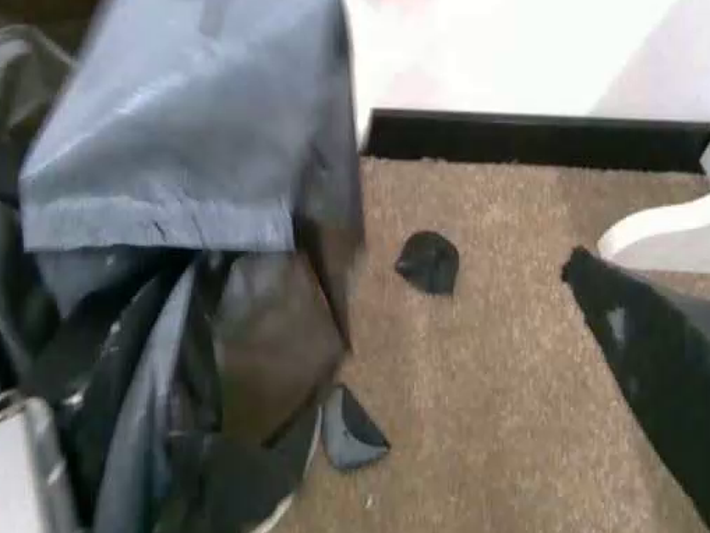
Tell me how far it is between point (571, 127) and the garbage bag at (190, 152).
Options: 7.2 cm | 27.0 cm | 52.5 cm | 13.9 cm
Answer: 52.5 cm
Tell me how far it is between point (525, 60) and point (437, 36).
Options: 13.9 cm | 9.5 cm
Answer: 9.5 cm
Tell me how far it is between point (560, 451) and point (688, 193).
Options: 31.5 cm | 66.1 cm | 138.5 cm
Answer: 31.5 cm
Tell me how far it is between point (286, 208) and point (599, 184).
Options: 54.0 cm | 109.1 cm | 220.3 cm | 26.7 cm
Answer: 54.0 cm
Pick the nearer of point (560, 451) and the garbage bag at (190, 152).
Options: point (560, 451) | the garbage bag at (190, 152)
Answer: the garbage bag at (190, 152)
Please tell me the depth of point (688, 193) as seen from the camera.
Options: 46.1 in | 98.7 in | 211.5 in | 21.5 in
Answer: 21.5 in
